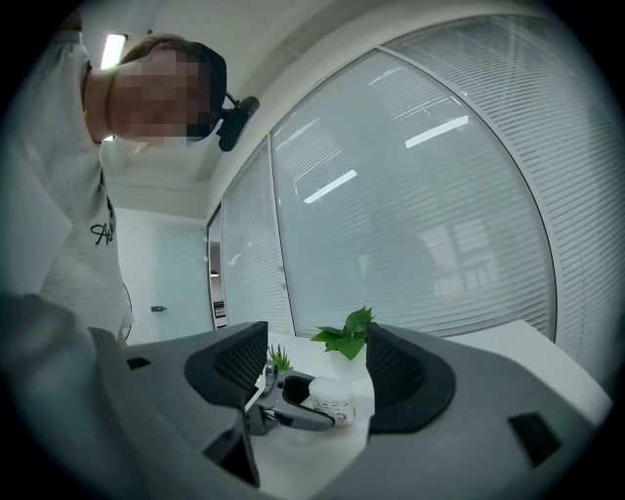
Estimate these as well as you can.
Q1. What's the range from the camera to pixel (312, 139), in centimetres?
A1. Pixel (312, 139) sits about 71.9 cm away.

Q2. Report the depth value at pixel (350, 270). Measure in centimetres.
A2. Looks like 56.6 cm.

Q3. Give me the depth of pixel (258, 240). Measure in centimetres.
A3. I'd say 98.2 cm.

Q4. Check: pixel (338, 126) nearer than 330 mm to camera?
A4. Nope

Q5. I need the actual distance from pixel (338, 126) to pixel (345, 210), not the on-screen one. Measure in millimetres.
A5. 469 mm

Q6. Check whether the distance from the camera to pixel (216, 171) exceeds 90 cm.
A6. Yep

